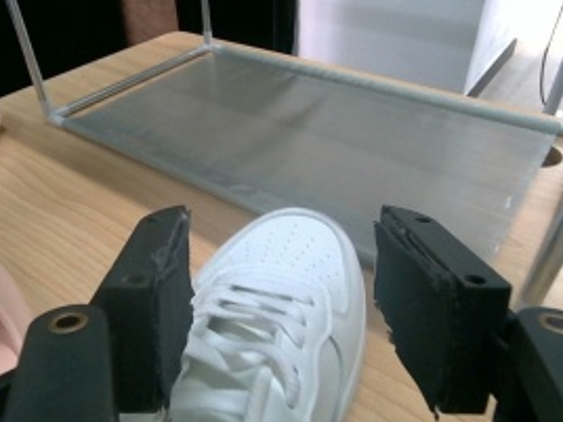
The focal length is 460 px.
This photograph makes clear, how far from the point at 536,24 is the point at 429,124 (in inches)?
90.27

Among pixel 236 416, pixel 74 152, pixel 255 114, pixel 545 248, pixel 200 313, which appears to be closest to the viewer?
pixel 236 416

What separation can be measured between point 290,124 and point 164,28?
136.4 centimetres

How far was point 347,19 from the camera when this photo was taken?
6.032 ft

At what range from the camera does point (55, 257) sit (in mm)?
323

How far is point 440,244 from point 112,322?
0.198 feet

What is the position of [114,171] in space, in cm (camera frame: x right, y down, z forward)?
(-15.4, -3.7, 40.9)

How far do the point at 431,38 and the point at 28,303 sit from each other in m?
1.716

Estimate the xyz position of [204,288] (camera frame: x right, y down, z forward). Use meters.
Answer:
(-0.036, 0.036, 0.210)

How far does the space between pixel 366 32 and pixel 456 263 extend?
1.902 meters

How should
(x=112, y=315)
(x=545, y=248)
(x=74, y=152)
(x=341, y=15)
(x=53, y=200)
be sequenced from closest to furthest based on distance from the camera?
(x=112, y=315) → (x=545, y=248) → (x=53, y=200) → (x=74, y=152) → (x=341, y=15)

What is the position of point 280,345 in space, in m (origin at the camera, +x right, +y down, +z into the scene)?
(-0.001, 0.048, 0.163)

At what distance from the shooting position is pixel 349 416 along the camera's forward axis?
23.4cm

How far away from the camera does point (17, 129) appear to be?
0.477 metres

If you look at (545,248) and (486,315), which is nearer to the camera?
(486,315)

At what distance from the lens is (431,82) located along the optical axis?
5.828 ft

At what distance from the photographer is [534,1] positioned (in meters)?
2.242

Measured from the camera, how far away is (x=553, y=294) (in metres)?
0.296

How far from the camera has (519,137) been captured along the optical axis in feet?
1.432

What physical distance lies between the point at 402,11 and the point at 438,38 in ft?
0.536

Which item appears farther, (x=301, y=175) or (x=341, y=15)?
(x=341, y=15)

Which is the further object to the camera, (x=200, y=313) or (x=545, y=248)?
(x=545, y=248)

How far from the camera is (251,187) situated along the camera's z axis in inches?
14.95
